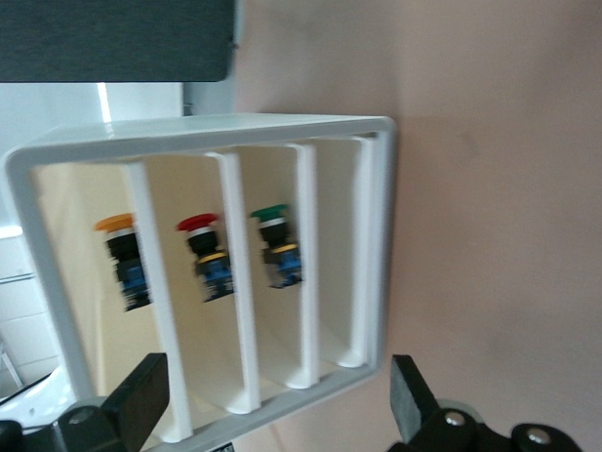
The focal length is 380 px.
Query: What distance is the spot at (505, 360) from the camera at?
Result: ~281 mm
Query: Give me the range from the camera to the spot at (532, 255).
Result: ~250 mm
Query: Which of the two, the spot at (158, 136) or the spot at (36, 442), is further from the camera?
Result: the spot at (158, 136)
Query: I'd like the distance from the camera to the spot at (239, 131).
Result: ~271 mm
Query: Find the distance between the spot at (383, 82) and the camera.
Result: ~351 mm
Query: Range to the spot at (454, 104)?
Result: ~287 mm
